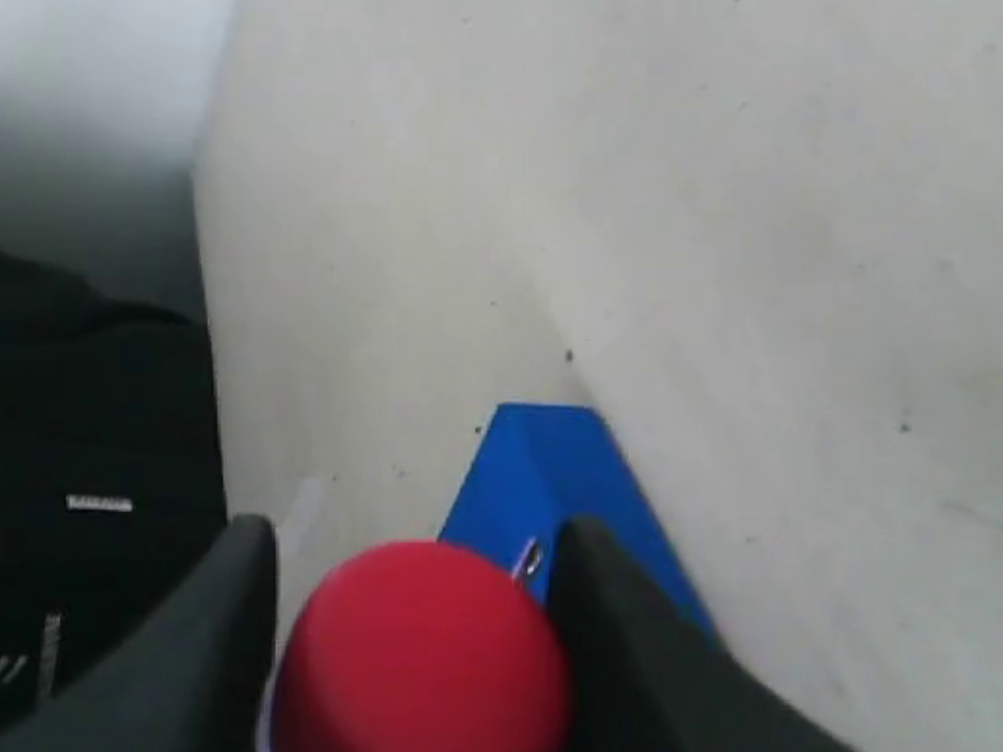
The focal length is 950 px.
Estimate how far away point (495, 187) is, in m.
0.261
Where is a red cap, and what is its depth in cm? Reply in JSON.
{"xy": [421, 702], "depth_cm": 9.2}
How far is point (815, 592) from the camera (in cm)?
14.4
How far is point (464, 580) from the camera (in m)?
0.103
